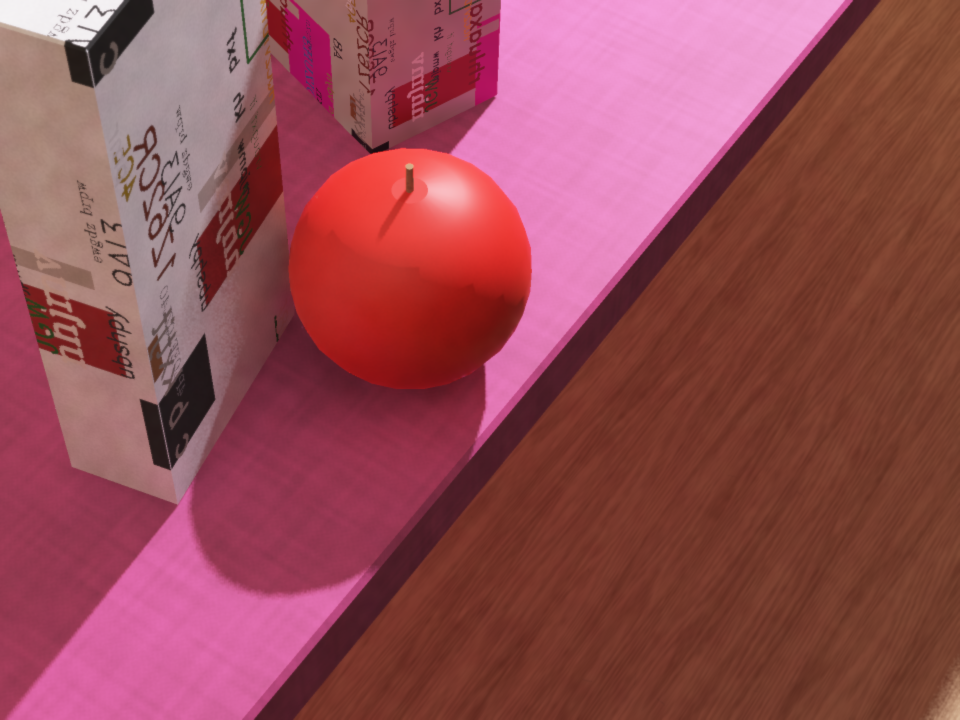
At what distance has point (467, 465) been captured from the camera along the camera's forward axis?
559 mm

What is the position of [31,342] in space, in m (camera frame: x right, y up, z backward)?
(-0.151, 0.006, -0.583)

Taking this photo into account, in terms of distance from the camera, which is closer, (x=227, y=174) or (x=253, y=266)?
(x=227, y=174)

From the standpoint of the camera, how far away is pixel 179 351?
505mm

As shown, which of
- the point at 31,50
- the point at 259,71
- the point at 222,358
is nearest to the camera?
the point at 31,50

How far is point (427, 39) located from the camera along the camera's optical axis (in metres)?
0.616

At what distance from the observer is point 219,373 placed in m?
0.542

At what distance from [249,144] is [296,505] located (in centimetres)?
11.5

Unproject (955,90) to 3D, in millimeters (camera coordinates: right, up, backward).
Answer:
(510, 289, -1858)

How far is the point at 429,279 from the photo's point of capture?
0.522 meters

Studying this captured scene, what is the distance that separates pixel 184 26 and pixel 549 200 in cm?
21.5

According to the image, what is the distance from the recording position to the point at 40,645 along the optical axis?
0.511 metres

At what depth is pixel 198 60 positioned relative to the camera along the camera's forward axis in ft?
1.497

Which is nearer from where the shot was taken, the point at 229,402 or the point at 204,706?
the point at 204,706

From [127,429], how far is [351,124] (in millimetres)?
174

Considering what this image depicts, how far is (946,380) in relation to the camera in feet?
5.276

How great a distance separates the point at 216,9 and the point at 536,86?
0.230 metres

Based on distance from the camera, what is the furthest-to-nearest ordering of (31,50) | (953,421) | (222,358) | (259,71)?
(953,421) → (222,358) → (259,71) → (31,50)

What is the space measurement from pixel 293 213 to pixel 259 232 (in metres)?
0.087

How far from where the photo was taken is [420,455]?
557 mm

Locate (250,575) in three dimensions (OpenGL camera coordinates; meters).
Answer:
(-0.070, -0.066, -0.528)

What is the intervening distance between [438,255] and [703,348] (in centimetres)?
112.6

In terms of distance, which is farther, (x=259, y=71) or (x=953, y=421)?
(x=953, y=421)
